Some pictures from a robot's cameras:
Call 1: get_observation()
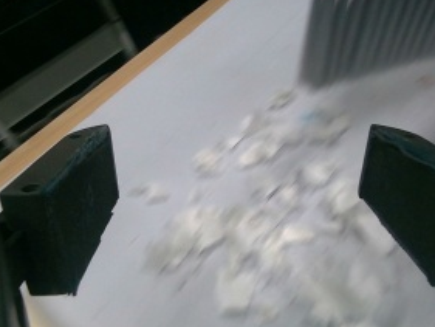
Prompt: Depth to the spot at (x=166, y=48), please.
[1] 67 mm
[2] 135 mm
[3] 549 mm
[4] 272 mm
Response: 3

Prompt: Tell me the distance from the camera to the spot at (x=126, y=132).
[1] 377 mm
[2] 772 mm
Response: 1

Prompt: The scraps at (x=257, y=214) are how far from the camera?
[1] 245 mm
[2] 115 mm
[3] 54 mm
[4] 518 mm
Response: 1

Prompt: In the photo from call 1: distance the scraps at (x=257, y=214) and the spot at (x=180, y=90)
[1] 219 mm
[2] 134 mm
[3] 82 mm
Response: 1

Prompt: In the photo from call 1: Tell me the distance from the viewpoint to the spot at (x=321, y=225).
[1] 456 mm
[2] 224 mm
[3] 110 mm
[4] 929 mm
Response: 2

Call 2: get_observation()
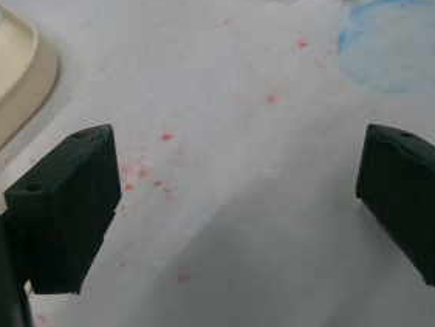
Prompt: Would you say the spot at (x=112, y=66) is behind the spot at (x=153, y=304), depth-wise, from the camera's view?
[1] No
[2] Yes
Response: 2

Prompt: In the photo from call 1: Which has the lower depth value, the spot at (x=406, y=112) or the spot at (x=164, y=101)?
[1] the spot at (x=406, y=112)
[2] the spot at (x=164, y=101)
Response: 1

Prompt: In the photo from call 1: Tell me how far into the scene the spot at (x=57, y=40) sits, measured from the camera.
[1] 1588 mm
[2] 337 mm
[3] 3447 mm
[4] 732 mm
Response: 1

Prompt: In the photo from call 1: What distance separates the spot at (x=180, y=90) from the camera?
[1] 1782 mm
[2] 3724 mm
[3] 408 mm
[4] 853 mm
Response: 3

